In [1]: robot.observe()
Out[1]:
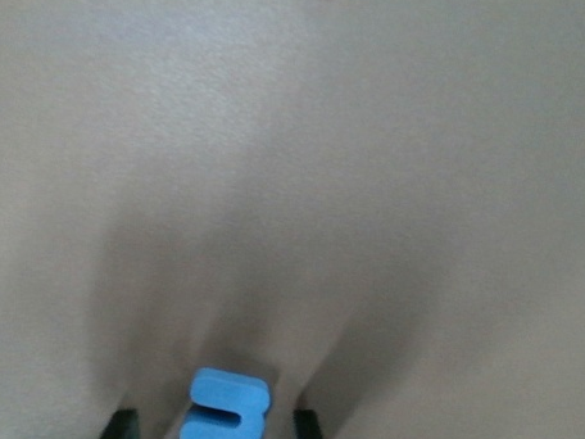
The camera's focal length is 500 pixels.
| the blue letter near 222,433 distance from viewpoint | 14 cm |
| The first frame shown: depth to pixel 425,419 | 16 cm |
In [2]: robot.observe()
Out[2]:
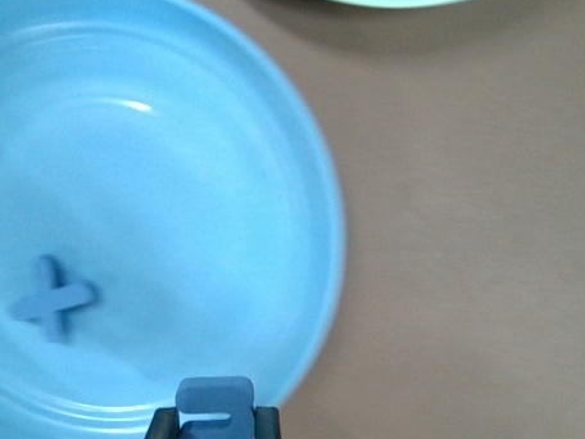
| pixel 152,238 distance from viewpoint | 21 cm |
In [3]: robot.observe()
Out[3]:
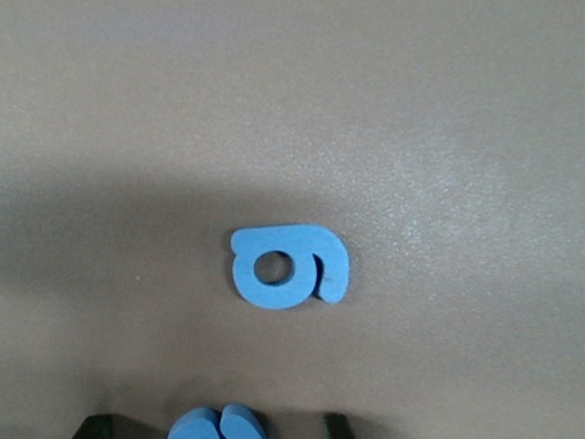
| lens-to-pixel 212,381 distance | 14 cm |
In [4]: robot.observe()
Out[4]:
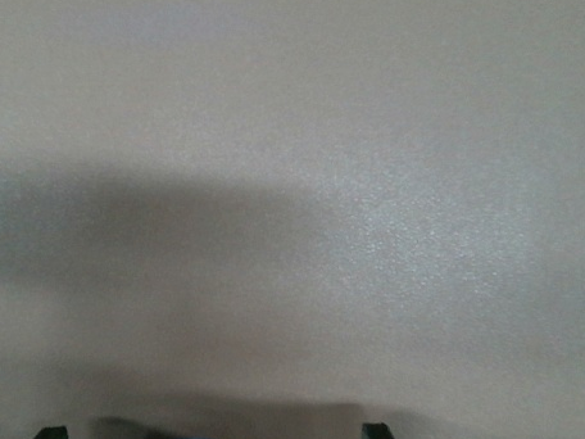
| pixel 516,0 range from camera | 16 cm |
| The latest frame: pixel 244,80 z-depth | 15 cm |
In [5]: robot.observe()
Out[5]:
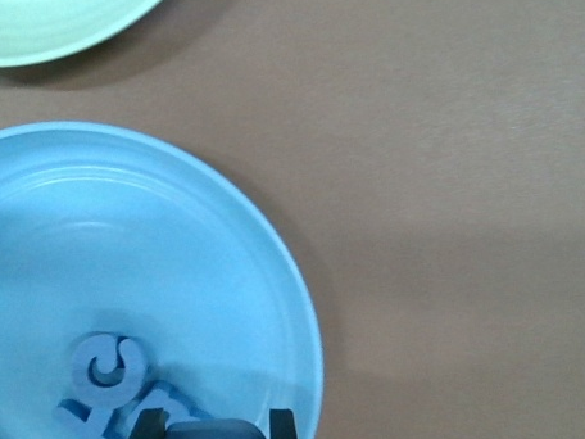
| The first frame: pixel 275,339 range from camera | 15 cm |
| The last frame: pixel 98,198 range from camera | 20 cm |
